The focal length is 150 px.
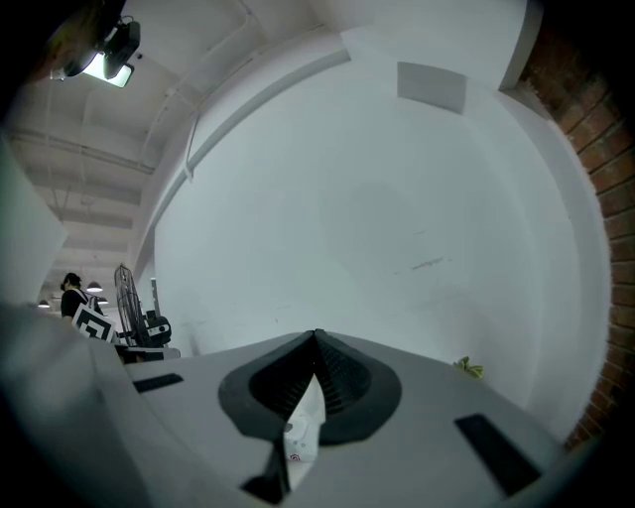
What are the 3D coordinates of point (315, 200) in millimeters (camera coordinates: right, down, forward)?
(-10, -168, 435)

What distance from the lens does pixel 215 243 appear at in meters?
0.609

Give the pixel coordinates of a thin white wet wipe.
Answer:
(302,427)

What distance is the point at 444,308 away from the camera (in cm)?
29.3

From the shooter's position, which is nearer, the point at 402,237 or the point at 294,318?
the point at 402,237

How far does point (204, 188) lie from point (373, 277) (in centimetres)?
96.8

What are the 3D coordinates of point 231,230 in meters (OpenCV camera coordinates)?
(-0.360, -0.108, 0.569)

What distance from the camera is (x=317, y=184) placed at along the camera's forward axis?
43.4 centimetres

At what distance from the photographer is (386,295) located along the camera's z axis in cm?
34.9

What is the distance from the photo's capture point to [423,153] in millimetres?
321

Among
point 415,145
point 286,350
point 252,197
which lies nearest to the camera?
point 286,350

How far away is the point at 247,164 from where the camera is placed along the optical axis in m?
0.566

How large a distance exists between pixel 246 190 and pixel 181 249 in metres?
0.676

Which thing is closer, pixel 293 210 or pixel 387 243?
pixel 387 243

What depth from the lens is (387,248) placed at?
13.96 inches

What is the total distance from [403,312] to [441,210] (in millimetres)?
271

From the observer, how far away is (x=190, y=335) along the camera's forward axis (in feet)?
2.334

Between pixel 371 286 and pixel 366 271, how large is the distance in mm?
40
